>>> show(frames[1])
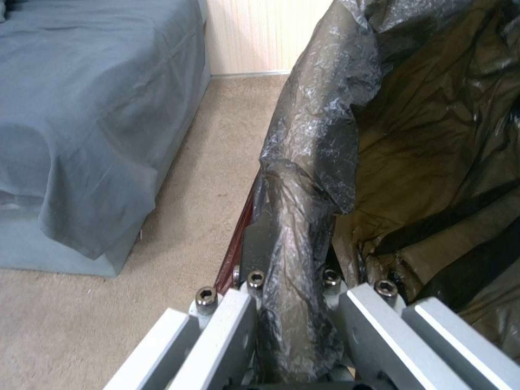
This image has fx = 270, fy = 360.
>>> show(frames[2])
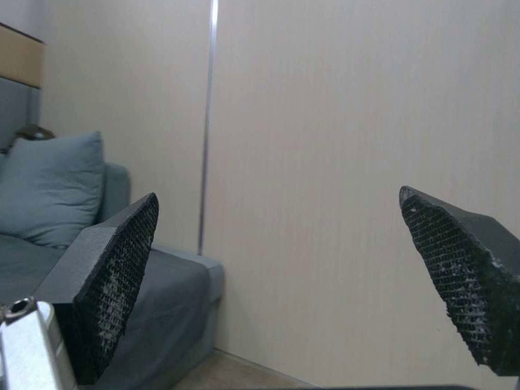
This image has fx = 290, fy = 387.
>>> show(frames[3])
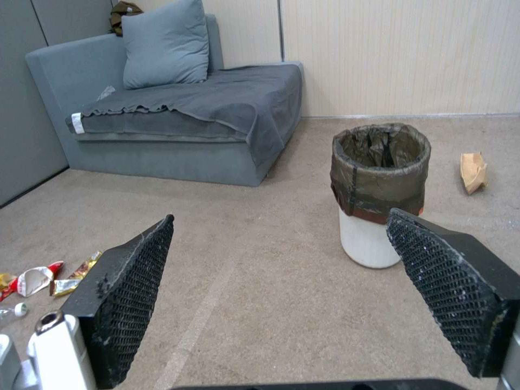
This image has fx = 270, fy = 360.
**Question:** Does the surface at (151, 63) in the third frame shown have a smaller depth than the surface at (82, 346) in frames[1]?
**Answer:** no

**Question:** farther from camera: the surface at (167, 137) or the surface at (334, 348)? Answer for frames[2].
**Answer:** the surface at (167, 137)

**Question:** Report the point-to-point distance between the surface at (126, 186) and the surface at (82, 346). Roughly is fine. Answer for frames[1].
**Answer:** 10 inches

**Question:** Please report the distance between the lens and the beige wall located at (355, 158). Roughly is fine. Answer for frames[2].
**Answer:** 39 inches

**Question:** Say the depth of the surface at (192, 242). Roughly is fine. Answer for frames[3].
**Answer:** 38 inches

